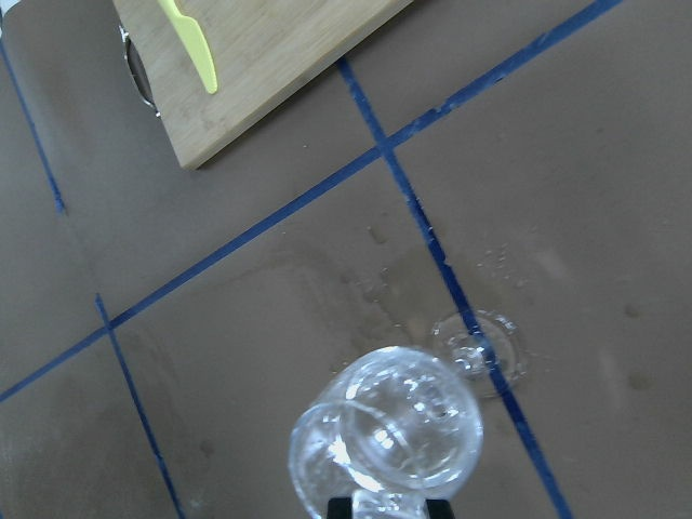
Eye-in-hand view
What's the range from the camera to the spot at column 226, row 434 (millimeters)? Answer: About 508 mm from the camera.
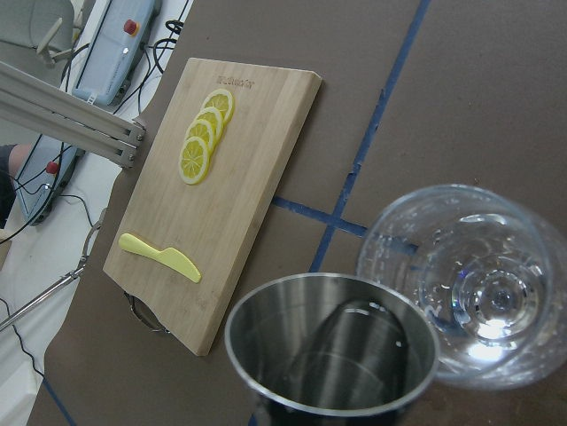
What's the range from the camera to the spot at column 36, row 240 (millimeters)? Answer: About 1021 mm from the camera.
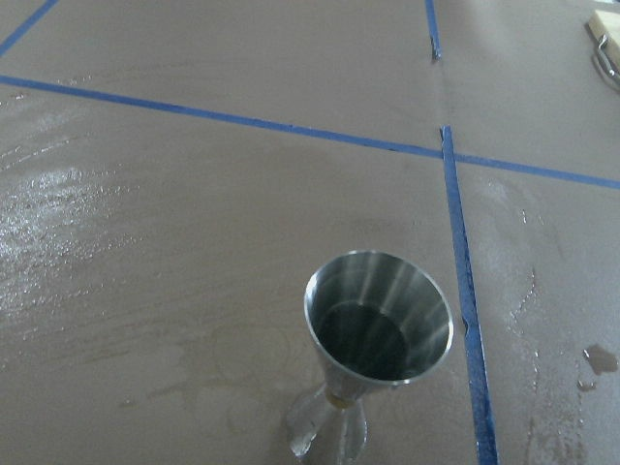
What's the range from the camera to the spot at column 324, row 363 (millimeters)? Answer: About 149 mm from the camera.
